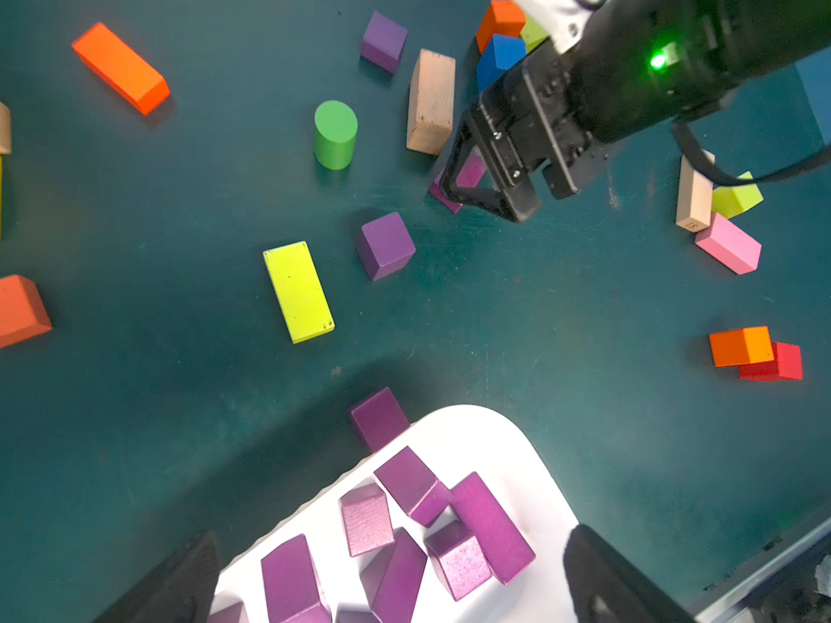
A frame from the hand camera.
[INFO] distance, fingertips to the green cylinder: 239 mm
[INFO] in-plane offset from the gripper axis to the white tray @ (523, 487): right by 88 mm, down by 99 mm
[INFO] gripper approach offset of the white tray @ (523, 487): 101 mm
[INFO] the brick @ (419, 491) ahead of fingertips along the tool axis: 91 mm
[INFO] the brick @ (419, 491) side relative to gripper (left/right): right
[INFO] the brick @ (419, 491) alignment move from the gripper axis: right by 18 mm, down by 90 mm
